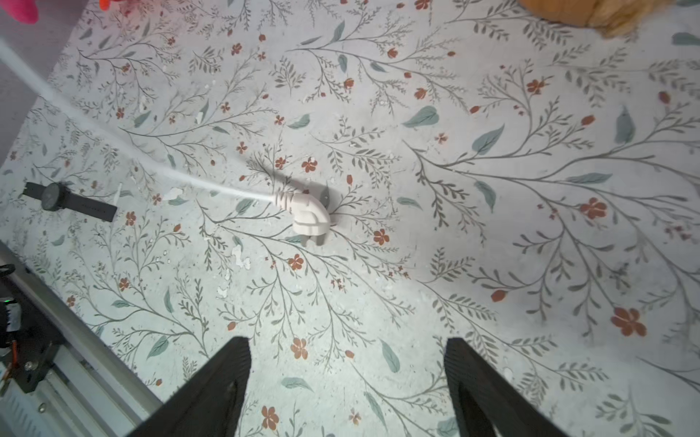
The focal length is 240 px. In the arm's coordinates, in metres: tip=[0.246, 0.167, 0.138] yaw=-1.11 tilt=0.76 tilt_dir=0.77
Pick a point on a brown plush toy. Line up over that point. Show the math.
Brown plush toy: pixel (613, 17)
Where the gripper would land: (389, 313)
Offset right in the picture: about 0.181 m
Offset up in the picture: about 0.208 m
Picture right, in the arm's axes = (cos(yaw), sin(yaw)) = (cos(-1.11), sin(-1.11)) = (0.445, -0.896)
Picture up, in the arm's axes = (-sin(yaw), cos(yaw)) = (0.896, 0.445)
Move = offset right * picture right + offset up * picture up = 0.181 * (0.445, -0.896) + 0.208 * (0.896, 0.445) = (0.267, -0.070) m
Goal = tip + move = (0.246, 0.167) + (0.267, -0.070) = (0.513, 0.097) m
Distance to move = sqrt(0.267^2 + (-0.070)^2) = 0.276 m
Lined up before the move (within 0.02 m)? 0.276 >= 0.02, so no
